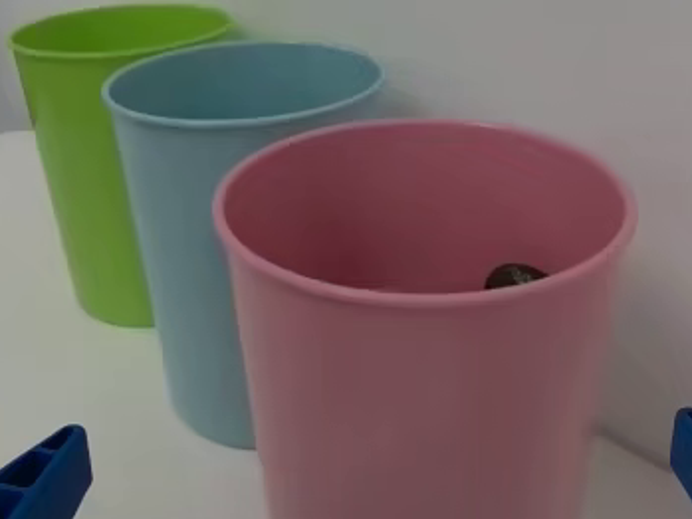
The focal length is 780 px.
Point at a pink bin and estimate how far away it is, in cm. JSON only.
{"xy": [425, 472], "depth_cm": 27.8}
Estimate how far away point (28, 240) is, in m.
0.749
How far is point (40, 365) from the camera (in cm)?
57.3
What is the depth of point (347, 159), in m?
0.377
